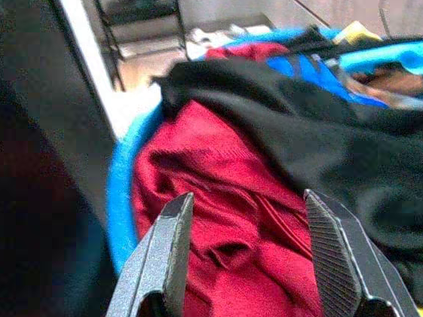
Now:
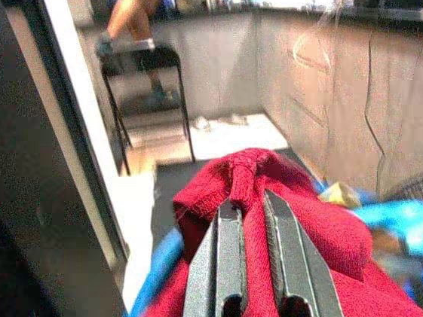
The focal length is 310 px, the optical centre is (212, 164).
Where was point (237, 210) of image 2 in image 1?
on the gripper
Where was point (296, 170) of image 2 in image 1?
moved
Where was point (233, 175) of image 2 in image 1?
moved
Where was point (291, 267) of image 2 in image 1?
on the gripper
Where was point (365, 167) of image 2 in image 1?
hidden
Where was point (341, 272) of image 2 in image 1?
on the gripper
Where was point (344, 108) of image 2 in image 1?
[356, 5]
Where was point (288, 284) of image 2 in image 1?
on the gripper
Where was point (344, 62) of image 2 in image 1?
out of view
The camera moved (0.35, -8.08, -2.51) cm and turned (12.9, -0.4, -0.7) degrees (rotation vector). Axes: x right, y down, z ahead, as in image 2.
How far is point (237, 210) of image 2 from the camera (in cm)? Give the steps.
In image 1: it moves with the camera, so can't triangulate
Depth ≈ 9.5 cm
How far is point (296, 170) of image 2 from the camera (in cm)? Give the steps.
In image 1: it moved, so can't triangulate
Depth ≈ 13.6 cm
